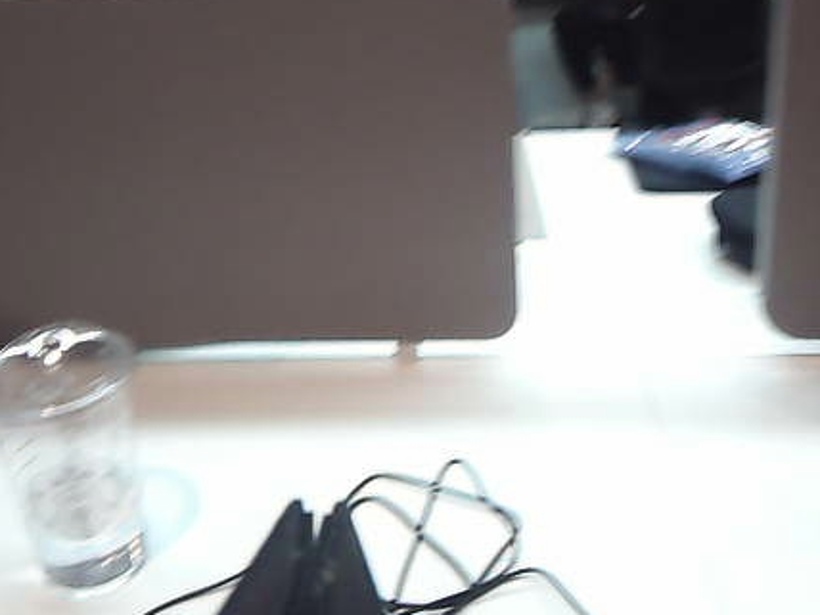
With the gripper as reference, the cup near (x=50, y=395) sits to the left.
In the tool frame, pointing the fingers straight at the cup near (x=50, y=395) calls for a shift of 7.7 inches left and 10.7 inches down.
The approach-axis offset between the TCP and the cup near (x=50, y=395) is 11.7 inches.
